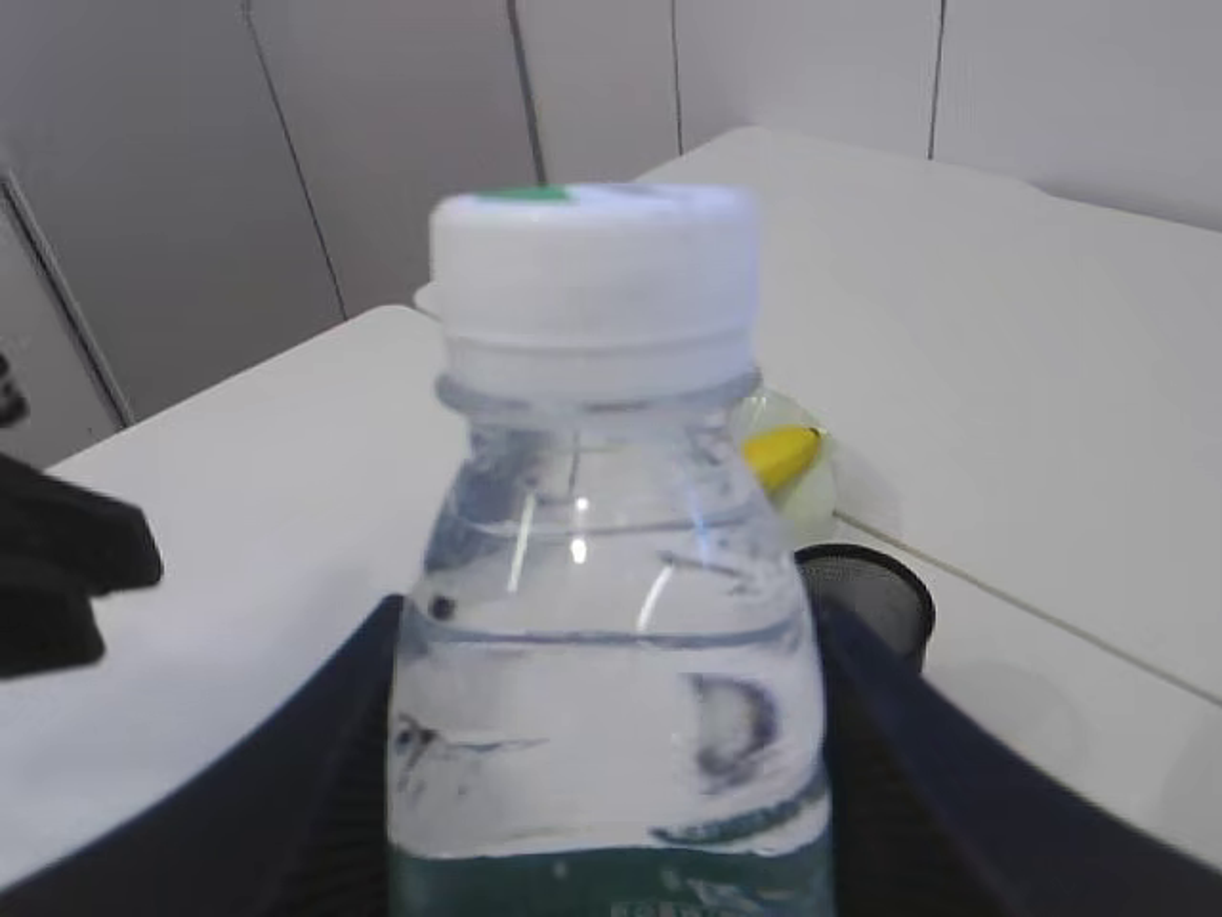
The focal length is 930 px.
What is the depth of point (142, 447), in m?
0.838
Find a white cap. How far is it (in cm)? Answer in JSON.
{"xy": [575, 291], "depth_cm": 8.1}
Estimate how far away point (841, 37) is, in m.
1.180
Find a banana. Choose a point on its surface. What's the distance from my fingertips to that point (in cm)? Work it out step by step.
Where the fingertips would meet: pixel (606, 618), depth ≈ 12.1 cm
Banana: pixel (778, 453), depth ≈ 65.9 cm
Ahead = object depth - fingertip depth = 65.9 - 12.1 = 53.8 cm
Right of the fingertips ≈ 11.6 cm
Down from the fingertips ≈ -0.3 cm
Distance = √(ahead² + right² + down²) = √(53.8² + 11.6² + (-0.3)²) = 55.0 cm
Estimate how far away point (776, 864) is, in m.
0.085
